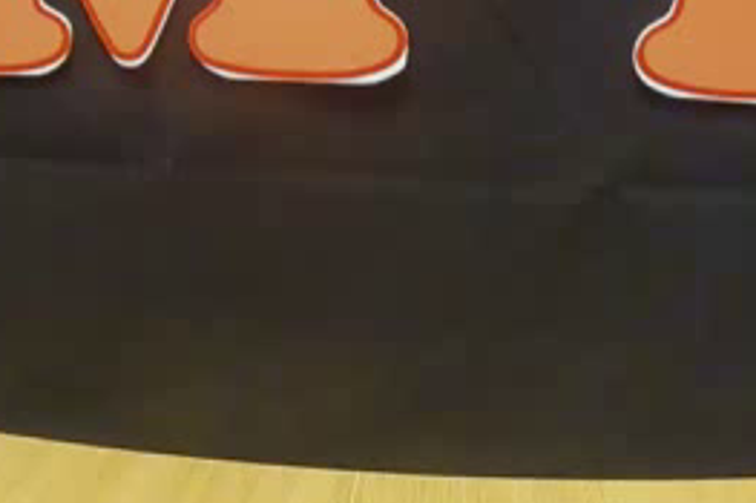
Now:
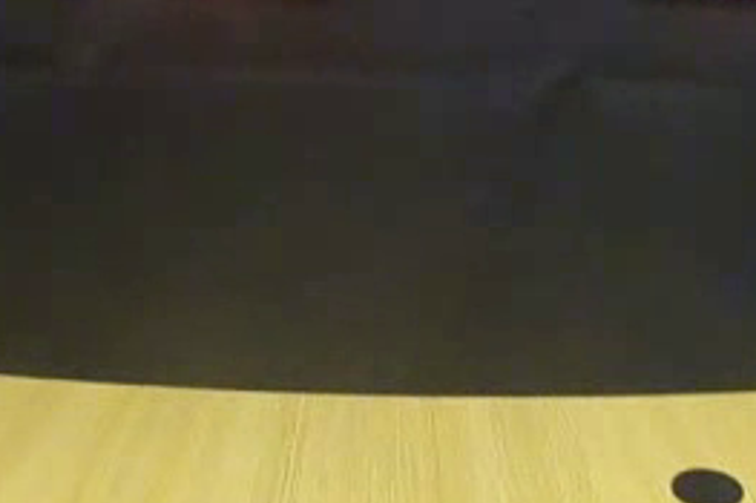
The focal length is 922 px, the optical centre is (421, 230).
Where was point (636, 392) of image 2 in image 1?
[672, 475]
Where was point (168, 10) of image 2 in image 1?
[242, 114]
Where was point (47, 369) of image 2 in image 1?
[119, 437]
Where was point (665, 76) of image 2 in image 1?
[697, 178]
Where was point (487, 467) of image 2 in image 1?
out of view
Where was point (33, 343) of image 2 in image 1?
[106, 413]
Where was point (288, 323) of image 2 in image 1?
[346, 403]
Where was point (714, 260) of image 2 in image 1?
[745, 349]
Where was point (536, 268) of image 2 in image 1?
[577, 356]
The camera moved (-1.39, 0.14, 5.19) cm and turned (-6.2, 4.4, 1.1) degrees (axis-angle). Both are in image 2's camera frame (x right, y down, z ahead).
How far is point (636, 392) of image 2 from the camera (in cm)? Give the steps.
Match in image 1: (672, 475)
Lens distortion: too large to triangulate
Estimated depth ~ 68.7 cm
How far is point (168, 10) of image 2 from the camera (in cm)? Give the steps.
Match in image 1: (242, 114)
Lens distortion: too large to triangulate
Estimated depth ~ 53.0 cm
